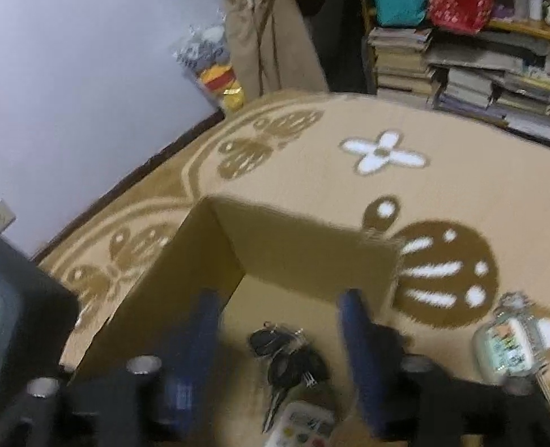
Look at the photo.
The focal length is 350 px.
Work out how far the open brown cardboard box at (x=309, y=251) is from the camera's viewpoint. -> ~24.3 centimeters
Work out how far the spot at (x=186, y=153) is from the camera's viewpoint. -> ~55.9 centimeters
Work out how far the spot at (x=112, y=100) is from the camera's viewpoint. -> ~107.6 centimeters
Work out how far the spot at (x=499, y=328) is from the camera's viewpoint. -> ~21.6 centimeters
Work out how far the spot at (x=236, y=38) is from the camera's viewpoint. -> ~105.5 centimeters
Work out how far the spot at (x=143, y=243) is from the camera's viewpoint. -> ~41.8 centimeters
